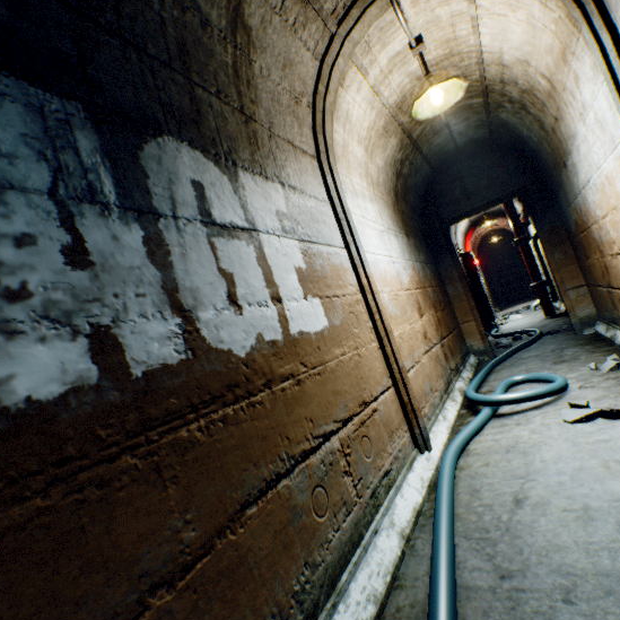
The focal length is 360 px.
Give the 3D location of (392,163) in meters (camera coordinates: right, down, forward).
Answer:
(0.95, -1.67, 4.12)

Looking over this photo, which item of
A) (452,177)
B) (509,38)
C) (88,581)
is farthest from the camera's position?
(452,177)

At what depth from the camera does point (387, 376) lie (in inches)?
93.6

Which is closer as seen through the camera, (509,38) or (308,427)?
(308,427)

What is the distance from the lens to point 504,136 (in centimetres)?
472

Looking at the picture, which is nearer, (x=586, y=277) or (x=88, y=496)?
(x=88, y=496)

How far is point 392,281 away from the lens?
3.20 meters

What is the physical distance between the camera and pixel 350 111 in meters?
3.02

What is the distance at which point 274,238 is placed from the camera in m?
1.77

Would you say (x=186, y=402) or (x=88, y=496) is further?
(x=186, y=402)

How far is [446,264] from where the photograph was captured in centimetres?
552

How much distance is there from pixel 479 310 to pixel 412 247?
482 cm

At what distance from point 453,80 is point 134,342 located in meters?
3.04

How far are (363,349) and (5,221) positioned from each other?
5.69 ft

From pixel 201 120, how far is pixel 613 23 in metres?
2.03

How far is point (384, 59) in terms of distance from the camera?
2935 mm

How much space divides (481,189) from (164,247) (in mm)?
5254

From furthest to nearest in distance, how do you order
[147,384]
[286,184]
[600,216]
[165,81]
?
[600,216]
[286,184]
[165,81]
[147,384]

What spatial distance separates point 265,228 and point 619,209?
2.58 m

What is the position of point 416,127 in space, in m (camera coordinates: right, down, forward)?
(1.22, -2.08, 4.09)

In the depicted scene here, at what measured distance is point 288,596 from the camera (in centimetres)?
111

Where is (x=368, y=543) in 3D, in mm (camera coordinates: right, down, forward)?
(257, 1010, 1523)

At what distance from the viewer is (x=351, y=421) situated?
179 centimetres
